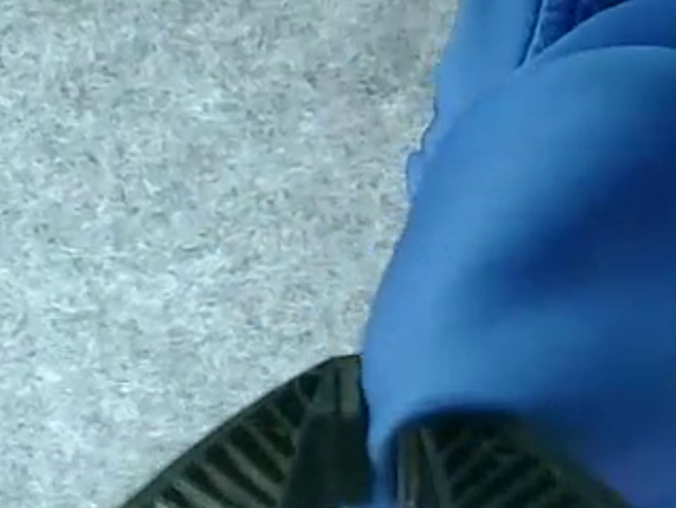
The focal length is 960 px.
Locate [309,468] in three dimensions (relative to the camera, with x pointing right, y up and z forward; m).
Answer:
(-0.003, -0.025, 0.114)

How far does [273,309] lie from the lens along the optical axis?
0.265 metres

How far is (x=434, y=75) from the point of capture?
0.762 feet

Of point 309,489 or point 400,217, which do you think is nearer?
point 309,489

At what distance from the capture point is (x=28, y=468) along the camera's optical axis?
0.997 feet

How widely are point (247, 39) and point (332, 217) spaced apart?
51 millimetres

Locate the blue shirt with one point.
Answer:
(668,241)

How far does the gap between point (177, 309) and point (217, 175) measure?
4.1cm

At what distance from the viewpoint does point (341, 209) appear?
0.251 m

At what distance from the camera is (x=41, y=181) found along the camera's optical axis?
275 millimetres

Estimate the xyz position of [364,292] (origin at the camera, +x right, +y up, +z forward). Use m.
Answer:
(0.007, -0.010, 0.256)

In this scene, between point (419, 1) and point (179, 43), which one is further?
point (179, 43)

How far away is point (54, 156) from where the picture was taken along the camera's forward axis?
0.272 meters

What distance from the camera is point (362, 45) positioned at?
0.779 ft

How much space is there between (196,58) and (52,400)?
0.372 feet

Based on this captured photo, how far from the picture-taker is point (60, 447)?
0.298 m

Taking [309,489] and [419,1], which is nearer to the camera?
[309,489]

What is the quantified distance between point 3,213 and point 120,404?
0.209 ft
